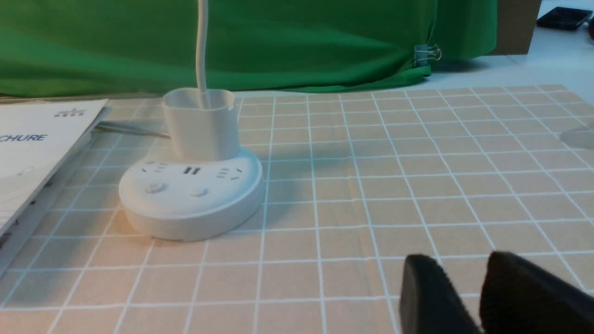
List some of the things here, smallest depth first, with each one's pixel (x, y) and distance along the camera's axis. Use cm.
white round power strip: [163, 195]; 37.1 cm
green cloth: [50, 48]; 60.4 cm
metal binder clip: [423, 53]; 61.5 cm
green cloth: [464, 29]; 63.3 cm
black smartphone: [560, 18]; 86.8 cm

